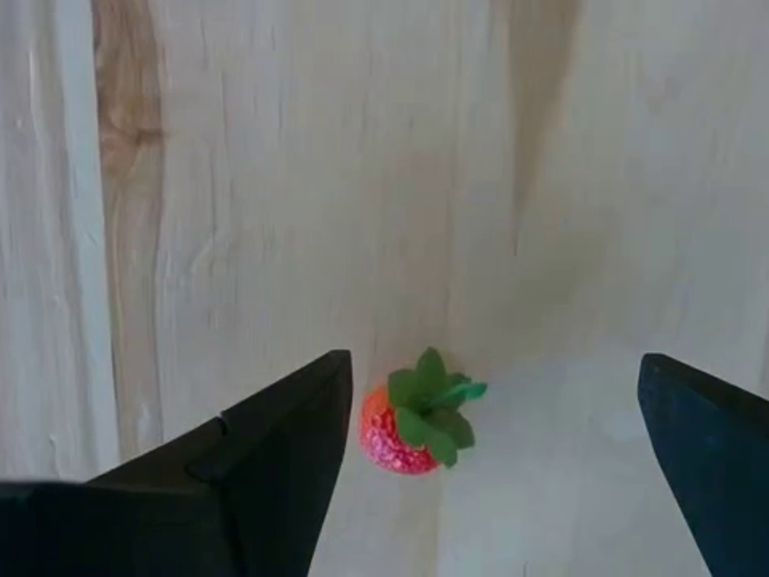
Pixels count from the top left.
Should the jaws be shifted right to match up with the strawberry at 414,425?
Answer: no
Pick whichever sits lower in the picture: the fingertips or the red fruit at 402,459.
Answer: the red fruit at 402,459
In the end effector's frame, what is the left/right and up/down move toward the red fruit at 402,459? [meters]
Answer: left by 0.021 meters, down by 0.025 meters
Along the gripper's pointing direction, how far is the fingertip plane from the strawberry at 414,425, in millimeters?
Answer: 7 millimeters
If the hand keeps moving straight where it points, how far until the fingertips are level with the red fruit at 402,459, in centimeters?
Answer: 0.7 centimeters
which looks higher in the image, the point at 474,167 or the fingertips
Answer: the point at 474,167
